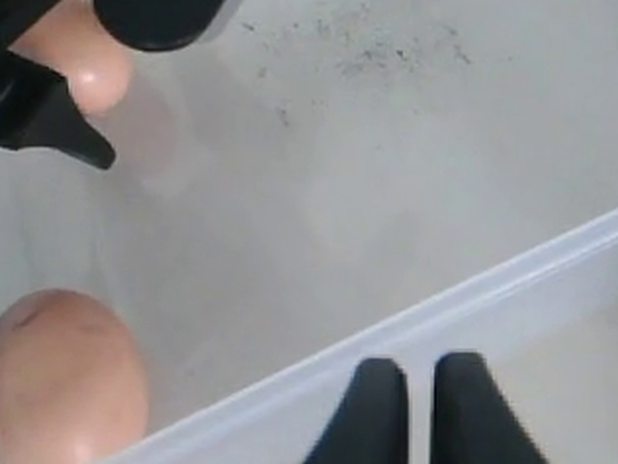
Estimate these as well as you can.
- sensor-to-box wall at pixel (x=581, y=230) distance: 27.4 centimeters.
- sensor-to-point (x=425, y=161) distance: 31.7 centimeters.
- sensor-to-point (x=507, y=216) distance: 29.9 centimeters.
